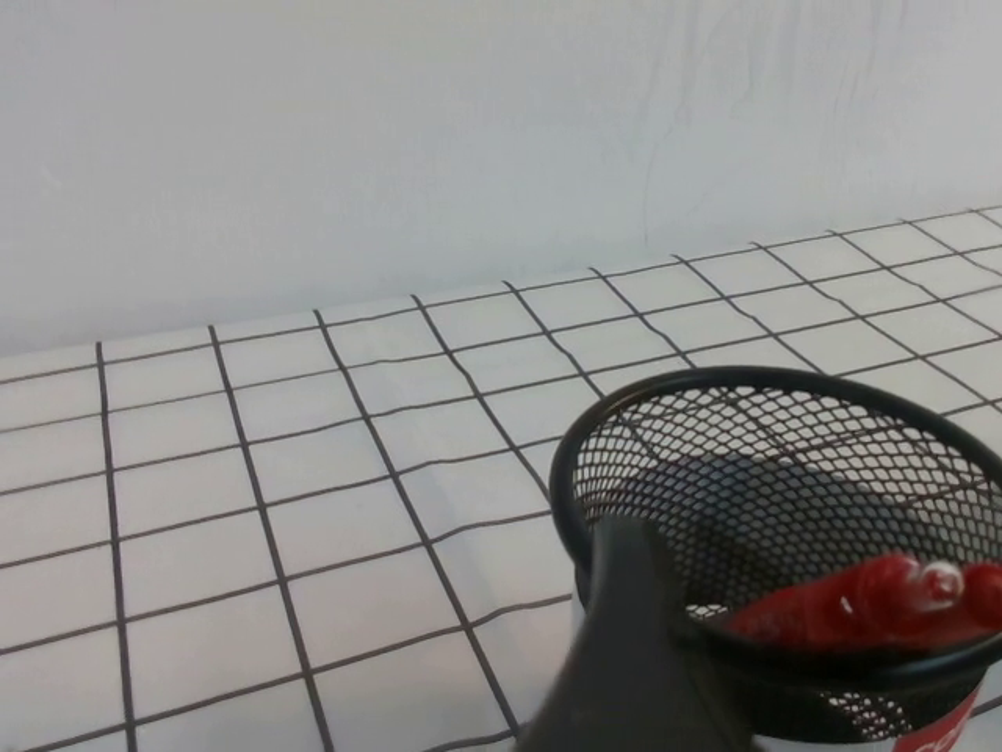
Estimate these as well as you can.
Operator: How far away does the pen holder sit from the point where this was shot? Tell me briefly.
Robot: 22.8 cm.
Operator: Along the viewing direction, how far away is the red pen at (x=879, y=602)? Tell me briefly.
Robot: Around 12.9 cm.
Operator: Not the length, the width: how wide is the red pen at (x=879, y=602)? Answer in a sentence.
Robot: I'd say 1.2 cm.
